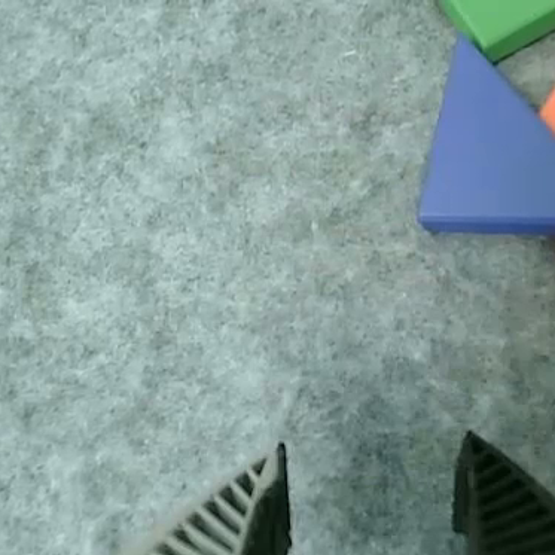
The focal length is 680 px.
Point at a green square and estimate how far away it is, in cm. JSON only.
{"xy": [499, 26], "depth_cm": 16.2}
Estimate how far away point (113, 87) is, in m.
0.18
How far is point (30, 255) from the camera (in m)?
0.17
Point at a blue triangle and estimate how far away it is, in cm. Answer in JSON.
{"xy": [502, 177], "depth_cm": 15.2}
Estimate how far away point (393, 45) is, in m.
0.17
